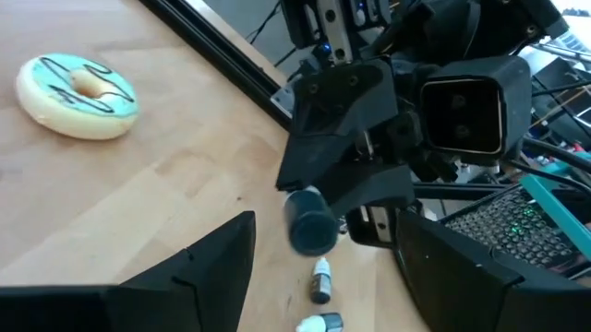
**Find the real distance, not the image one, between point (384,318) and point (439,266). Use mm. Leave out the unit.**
299

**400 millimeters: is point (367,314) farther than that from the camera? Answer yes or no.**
No

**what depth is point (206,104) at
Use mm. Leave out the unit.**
375

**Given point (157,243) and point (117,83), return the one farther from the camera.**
point (117,83)

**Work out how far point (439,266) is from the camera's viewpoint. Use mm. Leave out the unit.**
80

